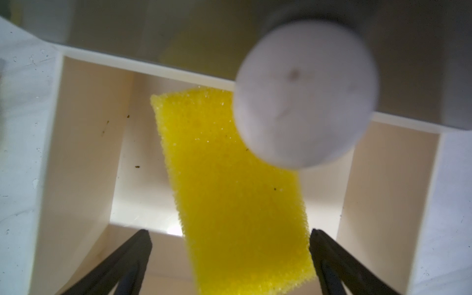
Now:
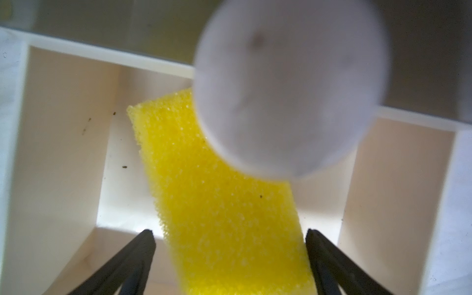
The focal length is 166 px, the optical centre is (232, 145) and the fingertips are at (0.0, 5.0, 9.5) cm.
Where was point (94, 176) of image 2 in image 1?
[109, 176]
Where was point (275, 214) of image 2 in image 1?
[287, 205]
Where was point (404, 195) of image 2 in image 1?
[396, 191]
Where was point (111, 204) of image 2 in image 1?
[124, 202]
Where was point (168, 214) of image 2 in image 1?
[187, 207]
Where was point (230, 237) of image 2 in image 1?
[246, 228]
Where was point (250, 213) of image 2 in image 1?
[266, 204]
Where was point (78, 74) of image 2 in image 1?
[100, 80]
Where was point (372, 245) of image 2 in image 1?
[369, 238]
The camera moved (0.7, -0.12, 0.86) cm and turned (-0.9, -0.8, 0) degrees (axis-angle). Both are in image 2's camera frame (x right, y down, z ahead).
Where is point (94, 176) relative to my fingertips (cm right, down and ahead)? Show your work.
In image 1: (109, 176)
Lens distortion: small
Without the rotation = (109, 176) rotated by (0.9, 0.8, 0) degrees = (113, 173)
Shift in x = 113 - 94 = 19 px
Pixels from centre = 113 - 232 = -119 px
Depth = (focal length * move right - pixels from centre * move ahead) / shift = (166 * 0.7 - (-119) * 0.86) / 19 = (116.2 - (-102.34)) / 19 = 218.54 / 19 = 11.5 cm
Right of the camera = (x - centre x) * depth / focal length = (94 - 232) * 11.5 / 166 = -9.6 cm
Down from the camera = (y - centre y) * depth / focal length = (176 - 145) * 11.5 / 166 = 2.1 cm
From the fingertips = (right, down, depth) - fingertips = (-9.6, 2.1, 11.5) - (0.0, 5.0, 9.5) = (-9.6, -2.9, 2.0) cm
Would the fingertips close on that exact spot? no
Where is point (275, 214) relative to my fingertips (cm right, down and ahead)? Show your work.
In image 1: (287, 205)
Lens distortion: small, but non-square pixels can throw off triangulation
Depth by eye: about 8.2 cm
Right of the camera: about 2.2 cm
Down from the camera: about 3.2 cm
From the fingertips = (right, down, depth) - fingertips = (2.2, 3.2, 8.2) - (0.0, 5.0, 9.5) = (2.2, -1.8, -1.3) cm
Would the fingertips close on that exact spot? no
